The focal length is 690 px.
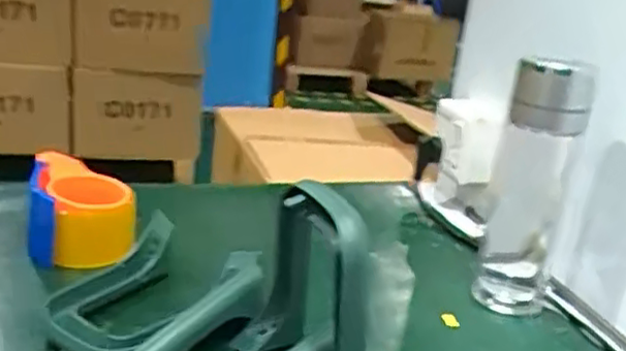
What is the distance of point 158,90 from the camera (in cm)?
238.5

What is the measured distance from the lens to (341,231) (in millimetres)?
467

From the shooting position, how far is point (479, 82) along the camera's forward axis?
39.81 inches

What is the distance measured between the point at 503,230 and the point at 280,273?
257 mm

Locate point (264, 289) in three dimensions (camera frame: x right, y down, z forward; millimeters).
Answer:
(-39, 93, 562)

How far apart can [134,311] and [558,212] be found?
406 mm

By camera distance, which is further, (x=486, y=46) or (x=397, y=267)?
(x=486, y=46)

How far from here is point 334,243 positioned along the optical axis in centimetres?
47.4

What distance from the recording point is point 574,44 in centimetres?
107.2

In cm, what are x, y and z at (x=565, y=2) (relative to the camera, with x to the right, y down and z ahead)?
(36.2, -24.8, 101.1)

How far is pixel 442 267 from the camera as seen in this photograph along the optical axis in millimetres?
764

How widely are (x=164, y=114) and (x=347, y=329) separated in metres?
2.122

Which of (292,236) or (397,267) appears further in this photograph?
(397,267)

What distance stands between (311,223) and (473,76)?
22.93 inches

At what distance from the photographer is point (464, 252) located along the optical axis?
2.595ft

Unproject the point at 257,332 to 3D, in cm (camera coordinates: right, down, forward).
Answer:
(-4.5, 12.9, 56.4)

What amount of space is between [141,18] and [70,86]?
410mm

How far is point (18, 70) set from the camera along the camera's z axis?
2.184 meters

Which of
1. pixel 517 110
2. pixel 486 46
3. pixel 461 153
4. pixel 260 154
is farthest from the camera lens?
pixel 260 154

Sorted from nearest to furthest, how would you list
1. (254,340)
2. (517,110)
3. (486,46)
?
(254,340) < (517,110) < (486,46)

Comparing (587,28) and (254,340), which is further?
(587,28)

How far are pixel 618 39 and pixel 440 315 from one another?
664 mm

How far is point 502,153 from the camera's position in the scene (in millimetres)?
680
